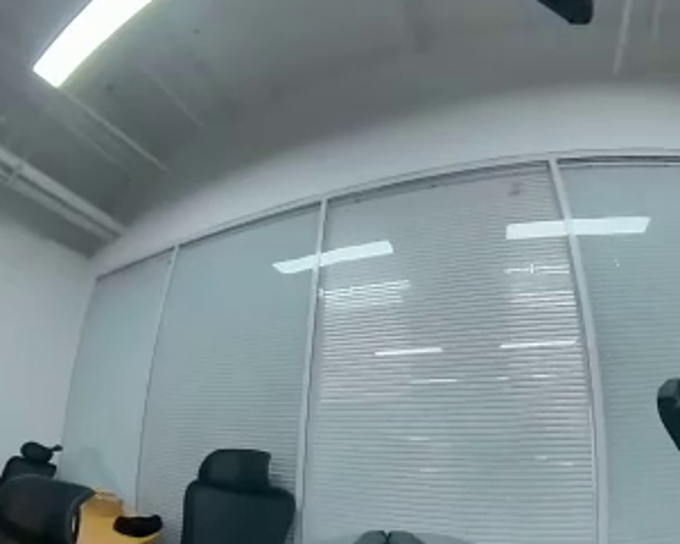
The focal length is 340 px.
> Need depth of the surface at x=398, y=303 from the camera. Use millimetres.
1290 mm
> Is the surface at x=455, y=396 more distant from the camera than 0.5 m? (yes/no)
Yes
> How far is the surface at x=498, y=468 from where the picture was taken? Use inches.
34.2 in
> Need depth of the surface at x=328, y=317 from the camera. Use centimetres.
139.1 cm
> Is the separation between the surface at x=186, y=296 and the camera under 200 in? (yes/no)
Yes
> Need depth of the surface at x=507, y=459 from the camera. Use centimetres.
87.1 cm
